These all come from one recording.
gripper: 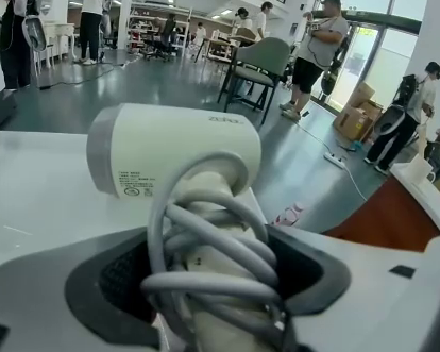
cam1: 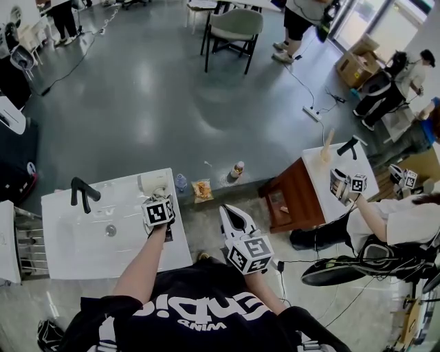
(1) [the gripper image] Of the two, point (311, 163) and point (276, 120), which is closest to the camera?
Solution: point (311, 163)
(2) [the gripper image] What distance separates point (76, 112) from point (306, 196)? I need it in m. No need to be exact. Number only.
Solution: 1.8
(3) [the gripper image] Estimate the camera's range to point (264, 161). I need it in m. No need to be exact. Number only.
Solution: 1.1
